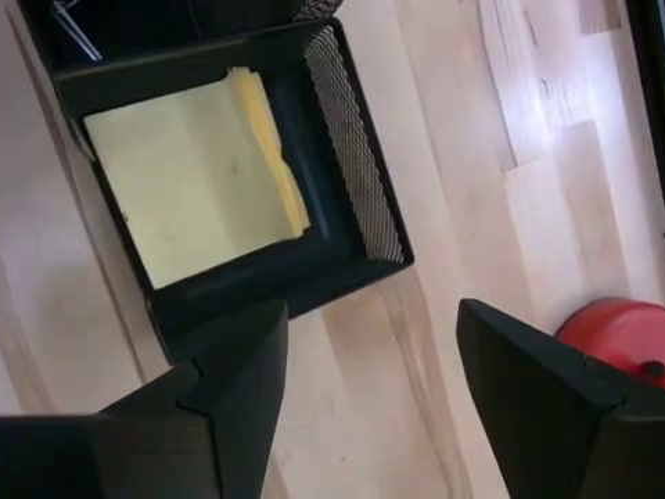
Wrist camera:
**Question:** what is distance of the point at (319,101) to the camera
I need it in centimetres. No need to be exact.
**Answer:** 22 centimetres

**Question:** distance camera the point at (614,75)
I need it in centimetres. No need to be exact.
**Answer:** 30 centimetres

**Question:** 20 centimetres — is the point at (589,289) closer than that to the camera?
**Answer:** no

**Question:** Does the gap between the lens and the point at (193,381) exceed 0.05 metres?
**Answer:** yes

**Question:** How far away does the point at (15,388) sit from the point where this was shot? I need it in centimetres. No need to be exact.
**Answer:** 18 centimetres

